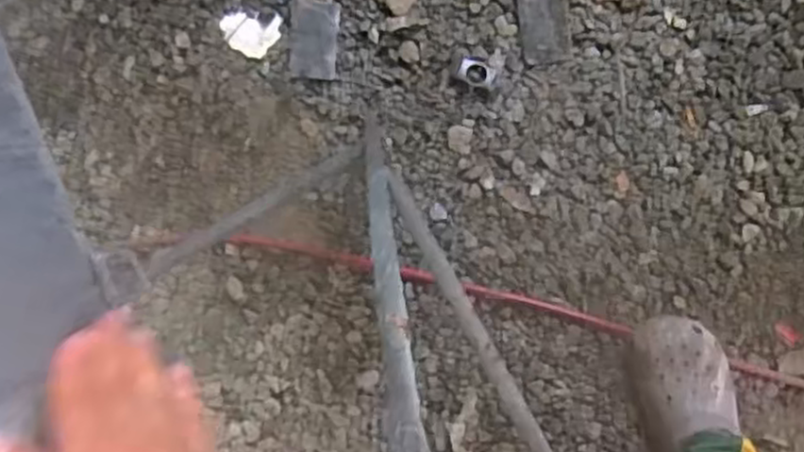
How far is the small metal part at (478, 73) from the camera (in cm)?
110.9
